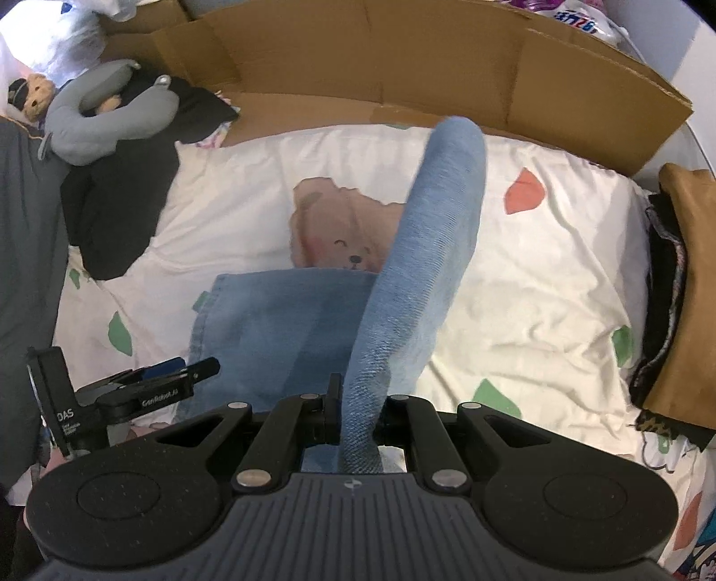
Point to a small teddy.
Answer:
[33,96]

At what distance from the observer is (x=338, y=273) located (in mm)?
370

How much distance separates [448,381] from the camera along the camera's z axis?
1.179 ft

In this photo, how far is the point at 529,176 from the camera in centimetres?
39.5

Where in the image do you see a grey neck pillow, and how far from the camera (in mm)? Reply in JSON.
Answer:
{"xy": [103, 121], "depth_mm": 379}

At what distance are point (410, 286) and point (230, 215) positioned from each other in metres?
0.415

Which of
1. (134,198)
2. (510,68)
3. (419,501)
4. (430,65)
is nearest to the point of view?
(419,501)

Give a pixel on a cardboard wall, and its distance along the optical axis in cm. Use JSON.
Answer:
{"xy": [403, 66], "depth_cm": 40.2}

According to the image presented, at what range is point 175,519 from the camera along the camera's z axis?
0.042 metres

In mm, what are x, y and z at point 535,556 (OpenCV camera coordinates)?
(27, 37, 35)

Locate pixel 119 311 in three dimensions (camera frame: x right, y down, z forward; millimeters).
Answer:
(-383, 10, 457)

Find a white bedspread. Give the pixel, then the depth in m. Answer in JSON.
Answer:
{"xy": [536, 278], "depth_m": 0.369}

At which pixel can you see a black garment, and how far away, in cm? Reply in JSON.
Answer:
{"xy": [116, 214], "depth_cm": 44.8}

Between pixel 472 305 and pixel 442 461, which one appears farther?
pixel 472 305

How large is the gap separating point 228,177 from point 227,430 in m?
0.493

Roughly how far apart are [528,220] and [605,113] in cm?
19.2

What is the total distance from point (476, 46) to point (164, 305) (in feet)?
1.838

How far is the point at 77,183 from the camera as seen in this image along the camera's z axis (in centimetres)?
42.7

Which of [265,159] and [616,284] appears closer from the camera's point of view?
[616,284]

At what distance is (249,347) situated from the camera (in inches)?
14.21

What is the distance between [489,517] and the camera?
0.149ft

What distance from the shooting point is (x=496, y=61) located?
323mm
